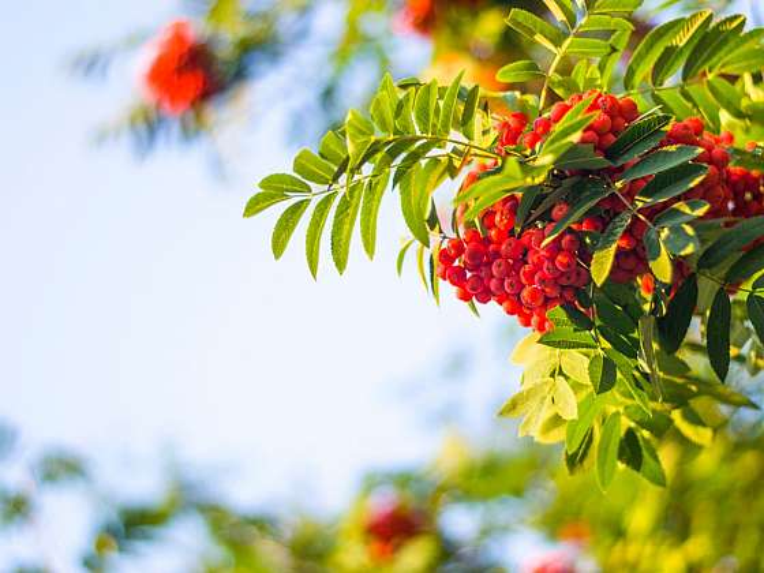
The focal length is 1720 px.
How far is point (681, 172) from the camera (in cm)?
60.8
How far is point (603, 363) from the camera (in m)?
0.646
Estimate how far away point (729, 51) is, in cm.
70.1
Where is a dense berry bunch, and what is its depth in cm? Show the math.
Location: (516, 265)
Edge pixels: (439, 253), (588, 278)
Apparent size = √((588 − 439)² + (278 − 253)²) = 151 px
Physical size ≈ 5.7 cm
Distance from the camera = focal length × physical size / apparent size = 1720 × 5.7 / 151 = 64.9 cm
